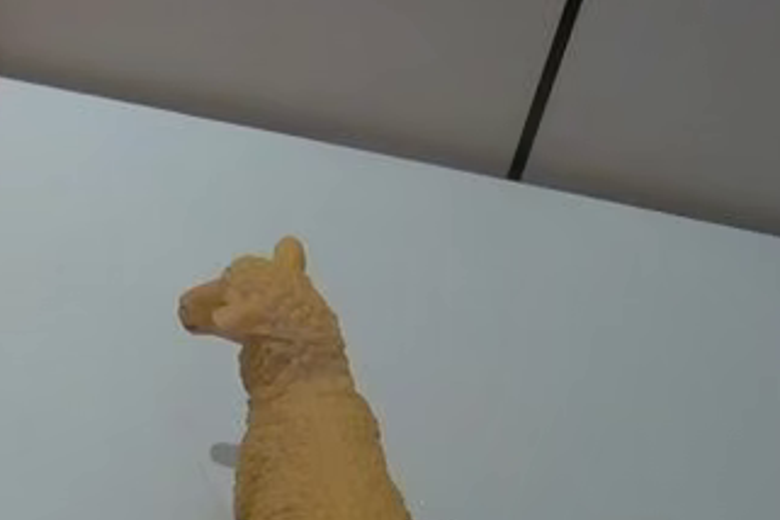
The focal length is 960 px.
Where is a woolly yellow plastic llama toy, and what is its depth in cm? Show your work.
Location: (309, 462)
Opposite edges: (237, 515), (397, 486)
Apparent size = √((397 − 237)² + (515 − 486)²) = 163 px
True size ≈ 2.8 cm
Depth = focal length × true size / apparent size = 960 × 2.8 / 163 = 16.5 cm
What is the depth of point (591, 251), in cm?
27.2
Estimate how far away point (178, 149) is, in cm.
28.1
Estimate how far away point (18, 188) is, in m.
0.264
